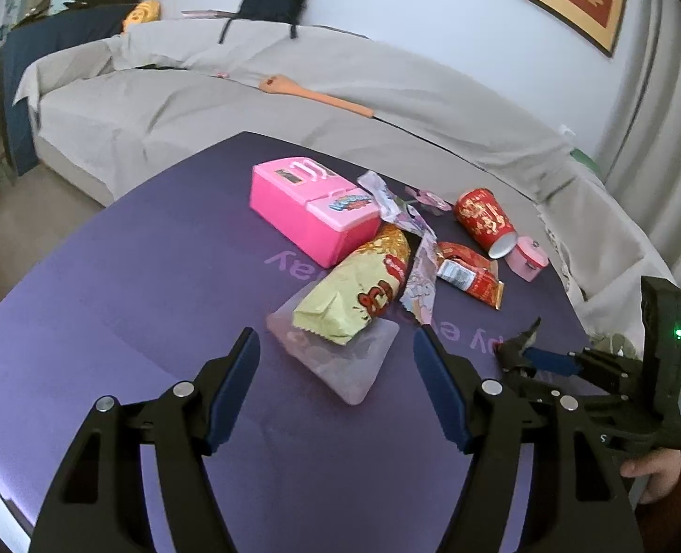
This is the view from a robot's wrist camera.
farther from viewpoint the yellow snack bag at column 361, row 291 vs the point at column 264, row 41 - the point at column 264, row 41
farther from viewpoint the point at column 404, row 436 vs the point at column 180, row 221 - the point at column 180, row 221
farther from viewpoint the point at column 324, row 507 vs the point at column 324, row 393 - the point at column 324, row 393
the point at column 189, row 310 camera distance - 7 inches
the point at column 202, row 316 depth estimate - 7 inches
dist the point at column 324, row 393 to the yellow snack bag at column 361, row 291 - 3 inches
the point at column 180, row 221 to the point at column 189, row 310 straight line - 4 inches
